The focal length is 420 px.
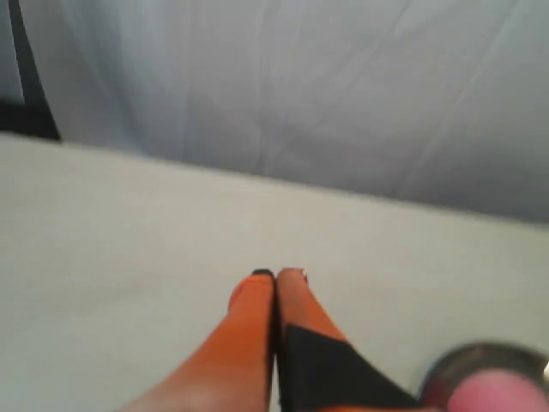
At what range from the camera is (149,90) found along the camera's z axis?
26.51 inches

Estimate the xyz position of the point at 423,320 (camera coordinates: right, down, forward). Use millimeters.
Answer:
(174, 155, 494)

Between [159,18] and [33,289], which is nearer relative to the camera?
[33,289]

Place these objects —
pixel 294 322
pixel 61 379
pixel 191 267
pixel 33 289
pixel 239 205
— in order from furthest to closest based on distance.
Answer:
pixel 239 205 > pixel 191 267 > pixel 33 289 > pixel 61 379 > pixel 294 322

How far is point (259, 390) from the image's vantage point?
6.3 cm

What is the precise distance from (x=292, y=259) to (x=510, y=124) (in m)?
0.433

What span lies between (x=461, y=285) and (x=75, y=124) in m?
0.665

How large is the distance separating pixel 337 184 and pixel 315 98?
197 mm

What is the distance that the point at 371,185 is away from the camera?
0.798 metres

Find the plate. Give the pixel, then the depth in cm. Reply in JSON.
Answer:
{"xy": [467, 361], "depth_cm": 45.1}

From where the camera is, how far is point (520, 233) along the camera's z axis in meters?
0.670

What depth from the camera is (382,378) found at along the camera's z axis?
0.226 ft

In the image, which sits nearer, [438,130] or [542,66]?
[542,66]

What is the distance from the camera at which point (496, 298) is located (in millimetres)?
550

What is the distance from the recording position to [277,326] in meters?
0.102

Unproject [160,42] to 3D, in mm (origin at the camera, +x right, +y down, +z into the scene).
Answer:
(-162, -208, 612)

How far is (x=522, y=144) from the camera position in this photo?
707mm
